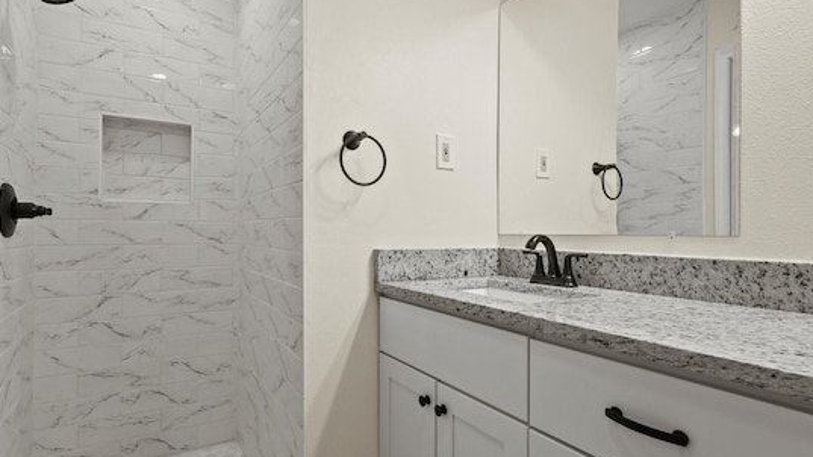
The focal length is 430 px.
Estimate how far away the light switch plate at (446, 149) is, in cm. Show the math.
Edges: (445, 134), (445, 170)
Physical span ~ 13.1 cm
Apparent span = 170 - 134 = 36 px
Depth = focal length * physical span / apparent span = 430 * 13.1 / 36 = 156.5 cm
